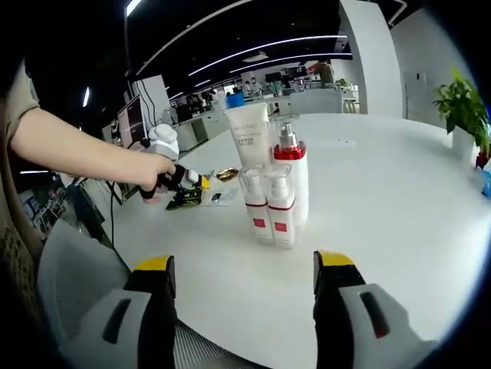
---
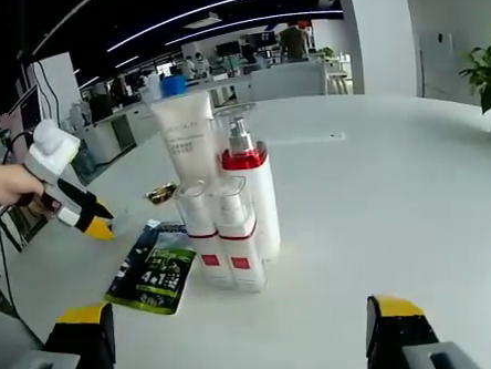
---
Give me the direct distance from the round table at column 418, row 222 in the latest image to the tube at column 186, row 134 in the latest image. 11.8 in
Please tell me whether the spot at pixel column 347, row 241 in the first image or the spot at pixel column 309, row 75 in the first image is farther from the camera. the spot at pixel column 309, row 75 in the first image
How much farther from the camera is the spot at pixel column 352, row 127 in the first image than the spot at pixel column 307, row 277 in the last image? 14.1 in
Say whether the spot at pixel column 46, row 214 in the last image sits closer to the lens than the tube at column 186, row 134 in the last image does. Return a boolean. false
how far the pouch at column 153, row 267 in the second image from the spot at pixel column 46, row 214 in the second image 7.2 in
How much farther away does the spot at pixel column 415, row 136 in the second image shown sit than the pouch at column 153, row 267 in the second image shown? 8.1 in
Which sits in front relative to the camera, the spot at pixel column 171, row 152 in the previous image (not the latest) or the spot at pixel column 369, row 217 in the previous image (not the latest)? the spot at pixel column 369, row 217 in the previous image (not the latest)
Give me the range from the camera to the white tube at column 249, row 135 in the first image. 7.9 in
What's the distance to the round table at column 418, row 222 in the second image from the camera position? 9.5 in
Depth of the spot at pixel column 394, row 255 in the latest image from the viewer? 8.4 in
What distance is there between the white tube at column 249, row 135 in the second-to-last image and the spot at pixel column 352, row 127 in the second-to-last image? 25.3 in
